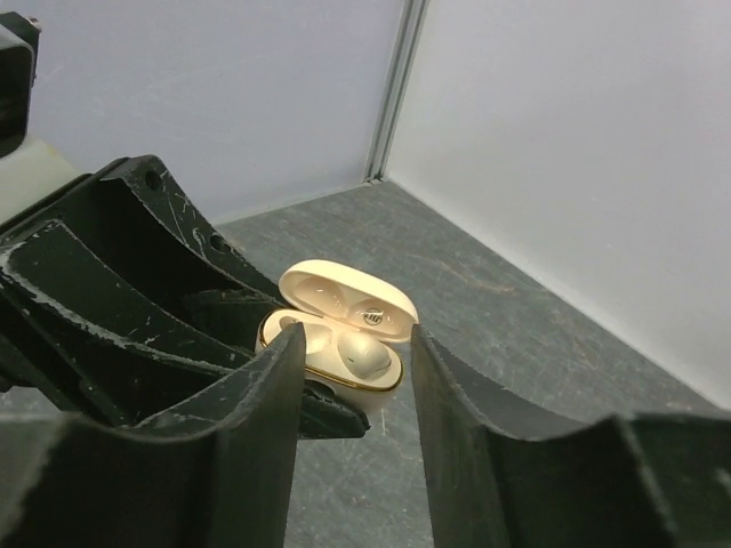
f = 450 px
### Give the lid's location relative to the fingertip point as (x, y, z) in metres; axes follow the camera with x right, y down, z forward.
(-0.012, -0.016, 0.012)

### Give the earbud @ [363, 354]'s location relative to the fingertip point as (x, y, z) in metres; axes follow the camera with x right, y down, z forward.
(0.002, 0.007, 0.006)

